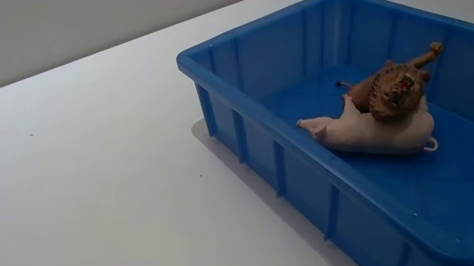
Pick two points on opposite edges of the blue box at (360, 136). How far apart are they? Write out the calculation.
Actual span ≈ 17.5 cm
Endpoints: (297, 207), (462, 22)
Apparent span = sqrt((462 - 297)^2 + (207 - 22)^2) = 248 px
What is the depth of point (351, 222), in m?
0.186
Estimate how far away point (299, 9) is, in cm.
30.5
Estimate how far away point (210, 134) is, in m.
0.299
